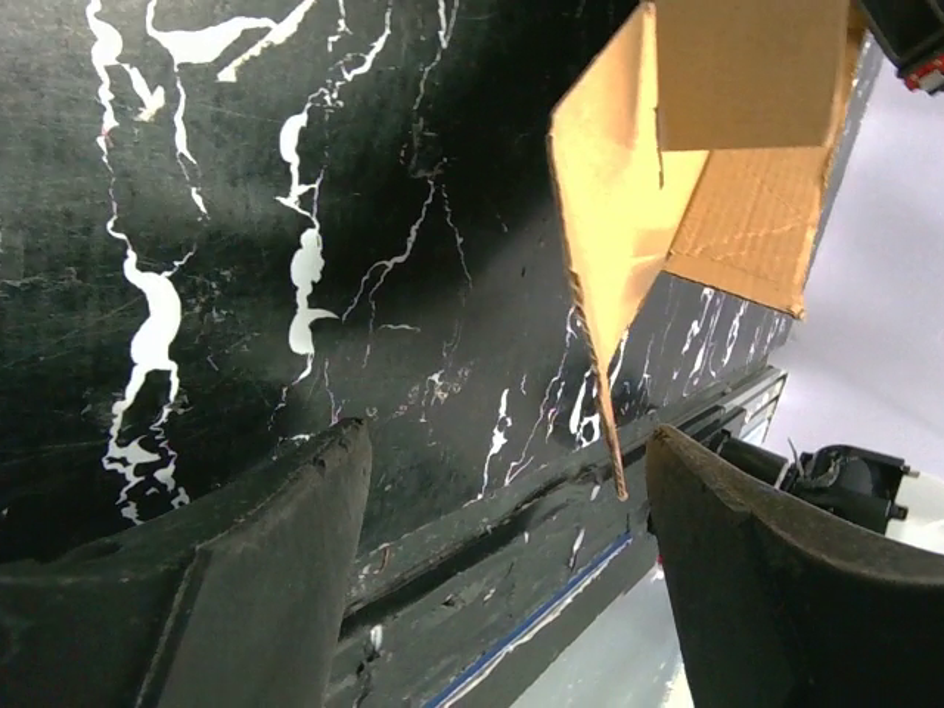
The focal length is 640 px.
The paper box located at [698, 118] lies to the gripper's right.
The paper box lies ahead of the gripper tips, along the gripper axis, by 8.0 cm.
